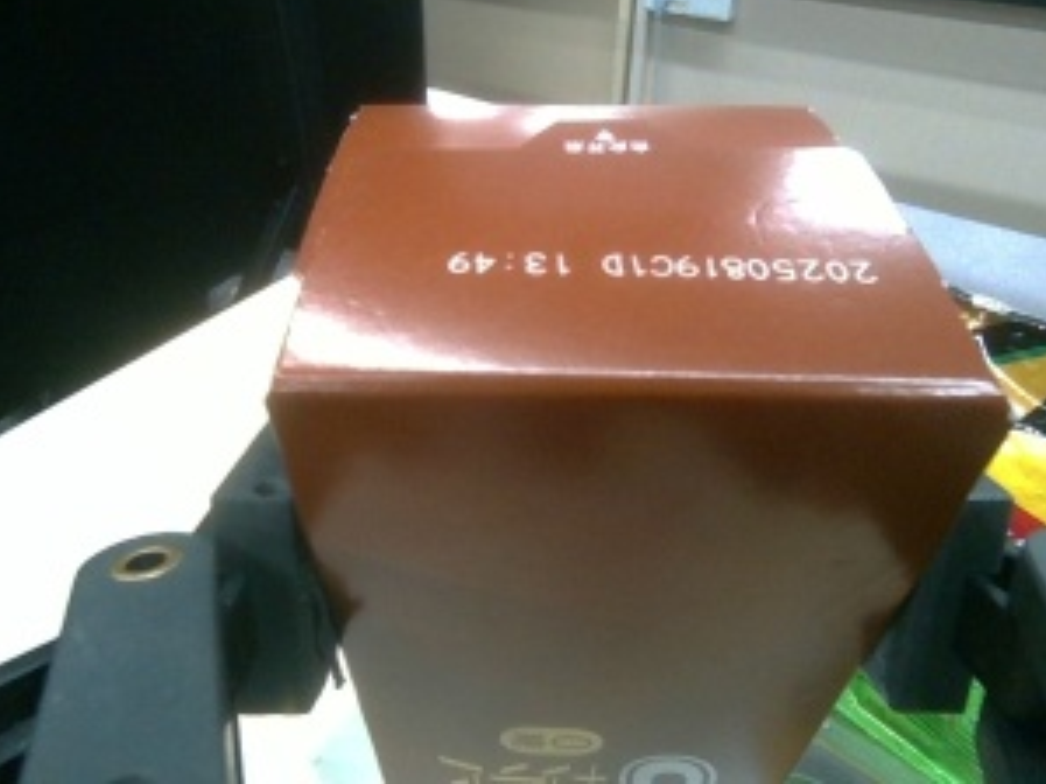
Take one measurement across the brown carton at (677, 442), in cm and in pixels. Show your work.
Physical span ≈ 5.7 cm
Edges: (281, 442), (998, 442)
Span in the image = 998 − 281 = 717 px
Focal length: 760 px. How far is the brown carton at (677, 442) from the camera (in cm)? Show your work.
Depth = focal length × physical span / span in the image = 760 × 5.7 / 717 = 6.0 cm
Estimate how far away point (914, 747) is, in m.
0.16
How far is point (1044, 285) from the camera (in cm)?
181.9
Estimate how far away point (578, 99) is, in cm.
172.5
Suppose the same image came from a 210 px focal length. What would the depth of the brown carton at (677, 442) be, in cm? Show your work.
Depth = focal length × physical span / span in the image = 210 × 5.7 / 717 = 1.7 cm
